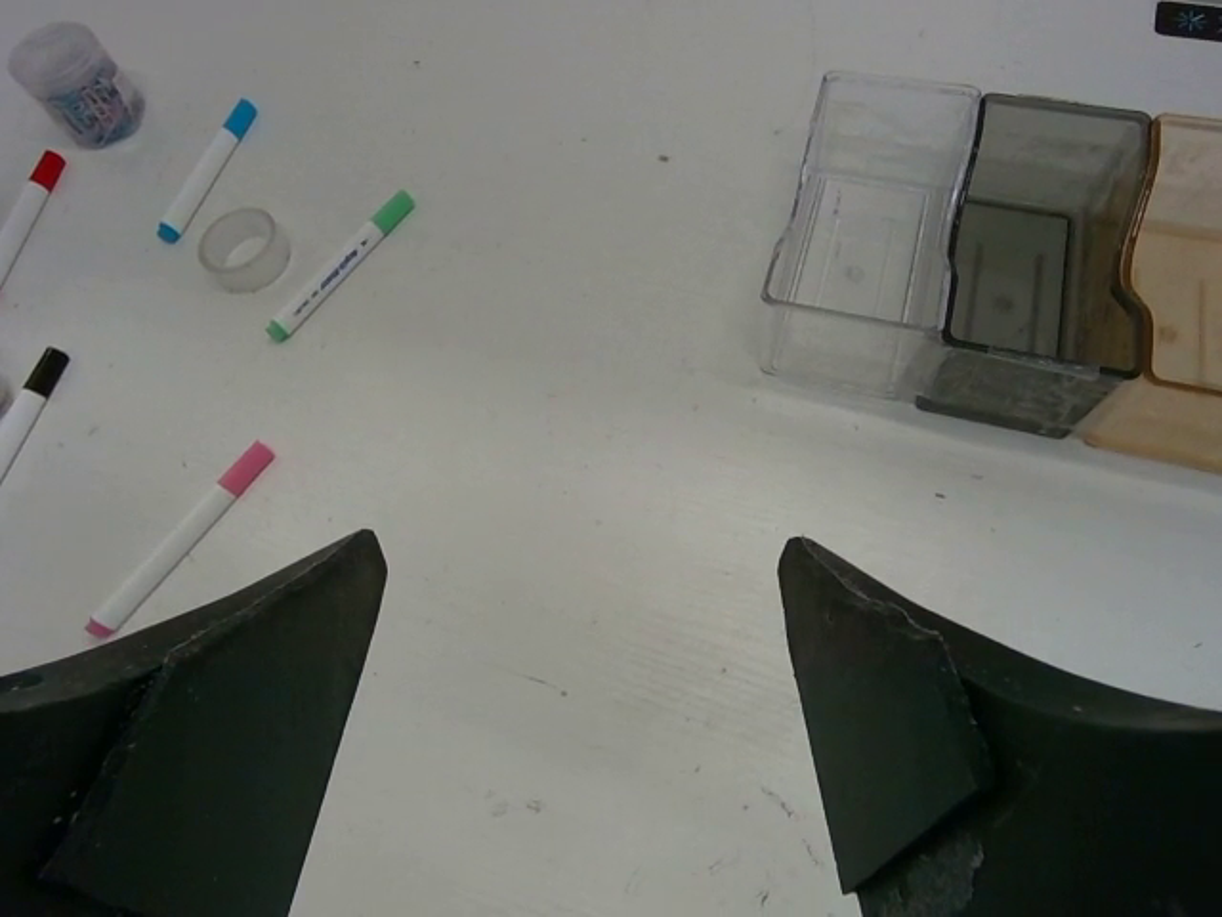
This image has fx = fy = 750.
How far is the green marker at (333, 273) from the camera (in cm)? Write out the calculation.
Actual size ≈ 12.3 cm
Endpoints: (272, 337), (409, 196)
Size in pixels = √((409 - 272)² + (337 - 196)²) = 197 px
Distance from the camera = focal length · actual size / size in pixels = 750 · 12.3 / 197 = 46.8 cm
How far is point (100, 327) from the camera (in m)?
0.460
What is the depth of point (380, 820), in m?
0.324
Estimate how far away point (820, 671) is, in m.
0.124
